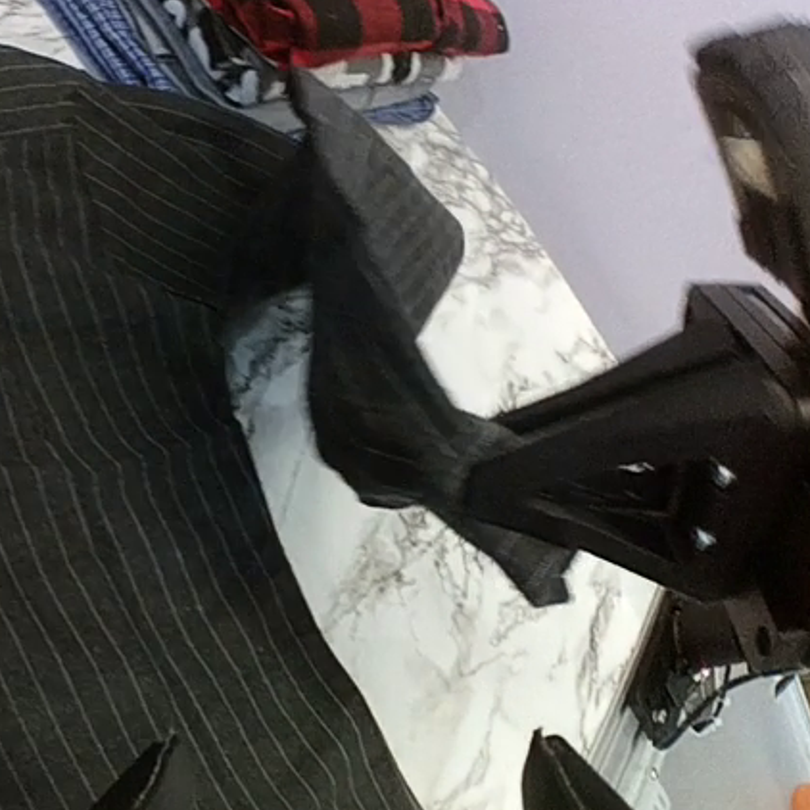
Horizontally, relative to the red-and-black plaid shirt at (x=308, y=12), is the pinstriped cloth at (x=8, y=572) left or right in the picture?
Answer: Left.
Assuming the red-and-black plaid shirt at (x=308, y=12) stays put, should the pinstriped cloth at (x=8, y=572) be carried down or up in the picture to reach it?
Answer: Up.
